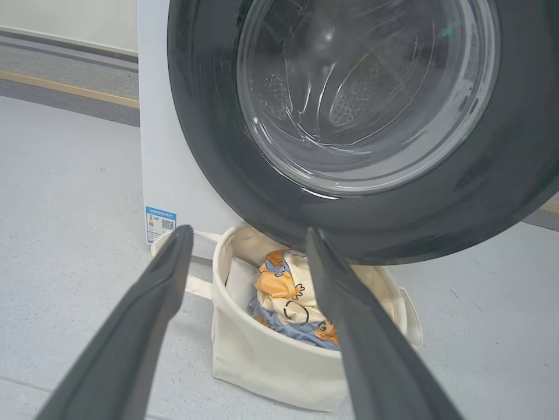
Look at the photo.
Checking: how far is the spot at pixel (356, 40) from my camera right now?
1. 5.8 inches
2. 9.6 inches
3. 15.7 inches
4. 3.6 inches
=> 3.
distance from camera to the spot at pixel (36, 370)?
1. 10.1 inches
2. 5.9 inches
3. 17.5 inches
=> 3.
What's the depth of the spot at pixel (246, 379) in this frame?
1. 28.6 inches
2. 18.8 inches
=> 2.
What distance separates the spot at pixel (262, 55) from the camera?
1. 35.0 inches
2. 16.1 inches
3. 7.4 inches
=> 2.
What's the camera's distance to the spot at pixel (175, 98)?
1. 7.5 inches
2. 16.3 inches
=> 2.
